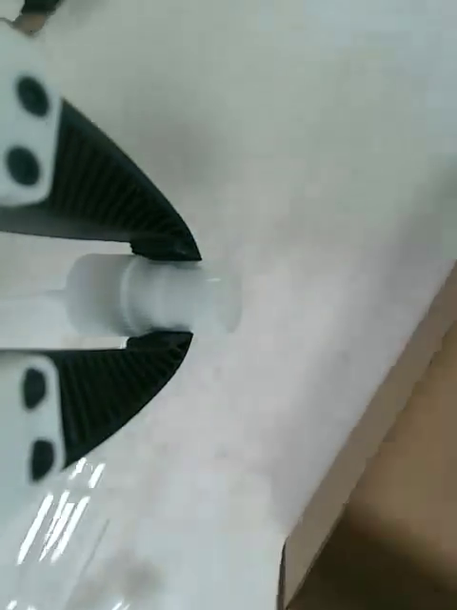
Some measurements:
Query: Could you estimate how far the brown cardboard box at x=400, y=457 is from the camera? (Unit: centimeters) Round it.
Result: 20 cm
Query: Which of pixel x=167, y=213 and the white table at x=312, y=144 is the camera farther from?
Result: the white table at x=312, y=144
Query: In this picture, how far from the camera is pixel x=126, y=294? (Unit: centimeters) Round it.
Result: 13 cm
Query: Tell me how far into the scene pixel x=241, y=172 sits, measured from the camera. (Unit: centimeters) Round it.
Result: 21 cm
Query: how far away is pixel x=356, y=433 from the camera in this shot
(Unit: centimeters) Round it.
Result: 19 cm
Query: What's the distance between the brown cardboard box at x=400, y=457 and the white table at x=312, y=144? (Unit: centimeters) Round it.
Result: 15 cm
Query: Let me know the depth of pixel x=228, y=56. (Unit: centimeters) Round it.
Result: 21 cm
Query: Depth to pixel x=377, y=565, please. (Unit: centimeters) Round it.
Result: 19 cm
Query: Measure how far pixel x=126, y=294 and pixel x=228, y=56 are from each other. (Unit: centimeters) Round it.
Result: 15 cm
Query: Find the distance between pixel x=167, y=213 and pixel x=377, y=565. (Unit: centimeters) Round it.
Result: 18 cm
